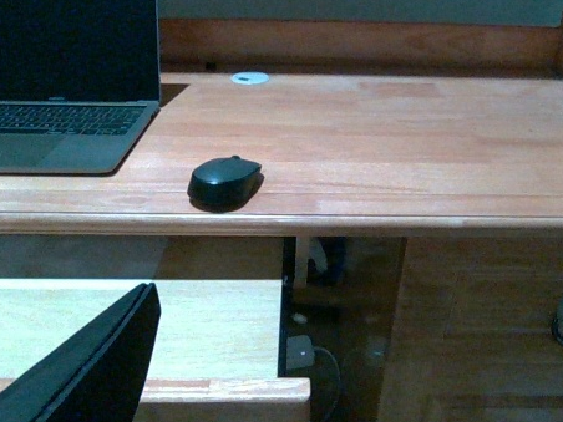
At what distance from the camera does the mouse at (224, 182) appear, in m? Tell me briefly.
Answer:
The mouse at (224, 182) lies at roughly 0.465 m from the camera.
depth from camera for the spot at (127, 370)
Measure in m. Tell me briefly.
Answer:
The camera is separated from the spot at (127, 370) by 0.089 m.
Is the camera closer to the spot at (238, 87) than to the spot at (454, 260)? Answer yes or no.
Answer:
no
